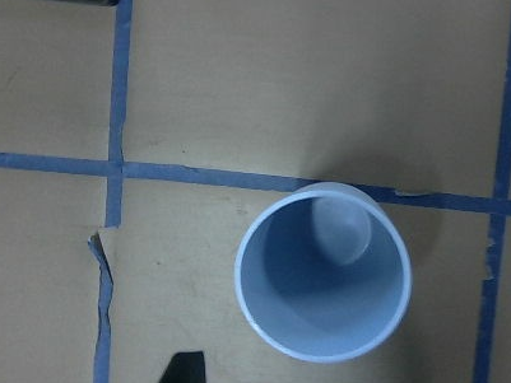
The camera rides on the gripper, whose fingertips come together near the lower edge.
| hand lateral shift for the pale blue plastic cup | 0.022 m left. |
| remaining fingertip advance to the pale blue plastic cup | 0.204 m. |
